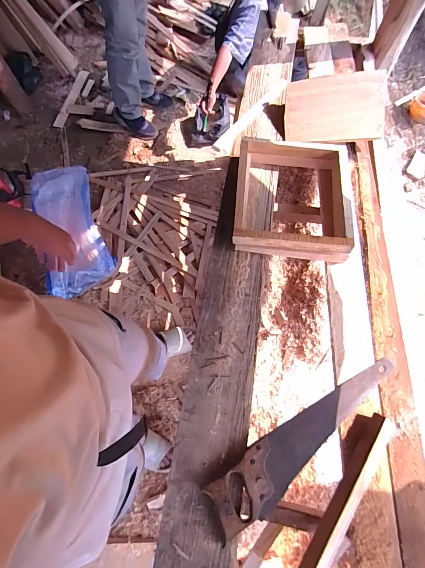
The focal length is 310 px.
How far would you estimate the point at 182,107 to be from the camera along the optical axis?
183.0 centimetres

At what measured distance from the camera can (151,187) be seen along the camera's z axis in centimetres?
166.4

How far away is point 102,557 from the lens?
3.386 feet

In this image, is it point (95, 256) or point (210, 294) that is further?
point (95, 256)

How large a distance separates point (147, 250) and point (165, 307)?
29.3cm

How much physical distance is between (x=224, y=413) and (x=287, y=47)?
1.178m

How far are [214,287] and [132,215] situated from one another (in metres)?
0.950

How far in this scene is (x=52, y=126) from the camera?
1766 millimetres

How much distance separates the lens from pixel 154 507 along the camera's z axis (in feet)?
3.679

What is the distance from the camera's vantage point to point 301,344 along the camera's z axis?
3.765 ft

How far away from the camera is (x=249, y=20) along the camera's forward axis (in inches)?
55.52

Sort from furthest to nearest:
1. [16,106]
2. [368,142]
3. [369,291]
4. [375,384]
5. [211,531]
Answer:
[16,106] → [368,142] → [369,291] → [375,384] → [211,531]

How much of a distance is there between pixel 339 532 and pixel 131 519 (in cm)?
82.7

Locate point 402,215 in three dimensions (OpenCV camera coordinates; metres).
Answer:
(1.255, -0.454, 2.057)

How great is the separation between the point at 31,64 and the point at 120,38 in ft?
2.607

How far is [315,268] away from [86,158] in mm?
1385

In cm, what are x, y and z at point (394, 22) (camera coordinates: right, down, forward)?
(59.0, -84.3, 100.9)

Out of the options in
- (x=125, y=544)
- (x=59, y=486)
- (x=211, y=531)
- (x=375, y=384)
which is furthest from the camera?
(x=125, y=544)

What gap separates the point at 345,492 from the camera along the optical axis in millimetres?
616

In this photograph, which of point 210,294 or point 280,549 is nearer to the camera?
point 210,294

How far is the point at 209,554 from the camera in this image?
23.34 inches

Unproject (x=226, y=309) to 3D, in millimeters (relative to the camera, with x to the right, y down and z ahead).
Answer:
(34, 64, 772)

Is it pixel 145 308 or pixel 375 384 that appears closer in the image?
pixel 375 384
